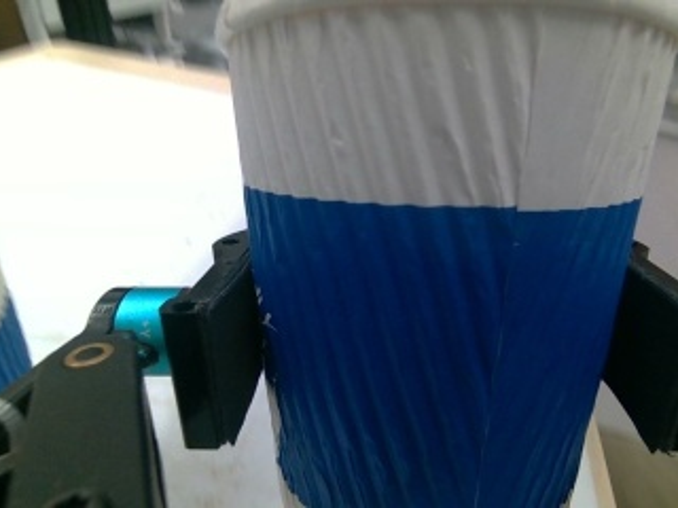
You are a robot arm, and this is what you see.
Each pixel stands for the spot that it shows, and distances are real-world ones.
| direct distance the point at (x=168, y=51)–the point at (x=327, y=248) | 266cm. |
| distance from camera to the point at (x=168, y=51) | 237cm. |
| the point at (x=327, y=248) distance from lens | 6cm. |
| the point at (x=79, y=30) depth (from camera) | 117cm. |
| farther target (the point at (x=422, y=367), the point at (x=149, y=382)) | The point at (x=149, y=382). |
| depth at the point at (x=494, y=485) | 7cm. |
